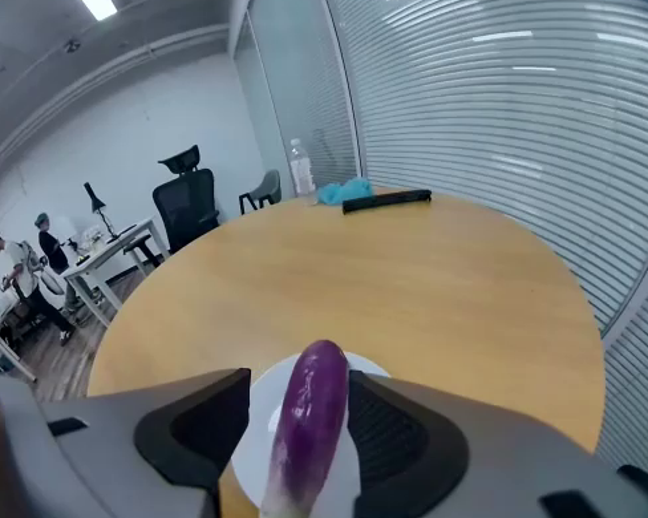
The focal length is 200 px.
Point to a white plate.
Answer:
(337,496)

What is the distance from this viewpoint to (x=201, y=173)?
1267 millimetres

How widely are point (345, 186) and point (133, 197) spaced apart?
3149mm

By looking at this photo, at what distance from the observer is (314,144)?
1.268 metres

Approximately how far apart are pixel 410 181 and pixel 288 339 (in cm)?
76.3

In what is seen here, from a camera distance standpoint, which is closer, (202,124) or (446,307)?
(446,307)

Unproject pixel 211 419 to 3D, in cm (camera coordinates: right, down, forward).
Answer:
(-4.0, 5.8, 5.3)

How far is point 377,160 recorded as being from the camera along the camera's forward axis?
858mm

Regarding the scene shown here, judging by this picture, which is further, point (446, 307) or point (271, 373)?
point (446, 307)

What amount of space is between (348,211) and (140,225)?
1.938 m

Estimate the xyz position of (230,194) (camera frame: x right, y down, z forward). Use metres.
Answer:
(-1.367, -0.978, 2.734)

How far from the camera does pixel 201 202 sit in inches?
51.35

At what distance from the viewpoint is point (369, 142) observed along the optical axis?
33.60 inches

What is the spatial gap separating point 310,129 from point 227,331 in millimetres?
1376

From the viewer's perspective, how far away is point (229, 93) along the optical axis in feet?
7.151

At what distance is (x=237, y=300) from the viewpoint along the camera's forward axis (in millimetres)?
309

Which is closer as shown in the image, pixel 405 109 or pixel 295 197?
pixel 405 109

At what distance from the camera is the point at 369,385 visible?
74 mm
